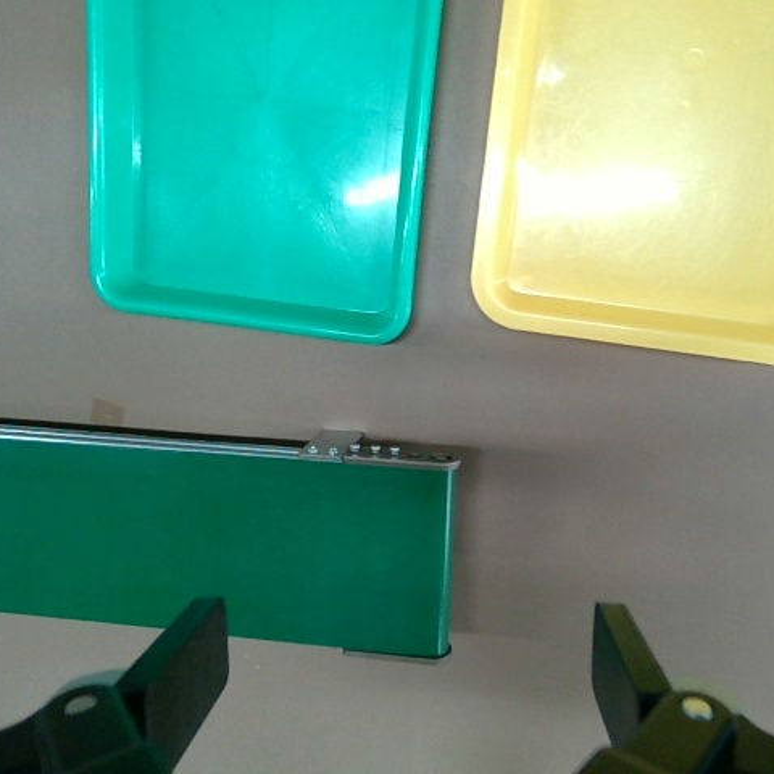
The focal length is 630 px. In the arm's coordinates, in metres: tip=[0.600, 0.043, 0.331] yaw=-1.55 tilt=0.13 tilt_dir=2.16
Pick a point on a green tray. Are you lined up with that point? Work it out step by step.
Green tray: pixel (262, 124)
Where the gripper would land: (486, 386)
Offset right in the picture: about -0.169 m
Offset up in the picture: about 0.200 m
Picture right, in the arm's axes = (cos(yaw), sin(yaw)) = (cos(-1.55), sin(-1.55)) = (0.021, -1.000)
Picture up, in the arm's axes = (-sin(yaw), cos(yaw)) = (1.000, 0.021)
Move = offset right * picture right + offset up * picture up = -0.169 * (0.021, -1.000) + 0.200 * (1.000, 0.021) = (0.196, 0.173) m
Goal = tip + move = (0.600, 0.043) + (0.196, 0.173) = (0.796, 0.216) m
Length of the move = sqrt(0.196^2 + 0.173^2) = 0.261 m
Lined up (within 0.02 m)? 0.261 >= 0.02, so no
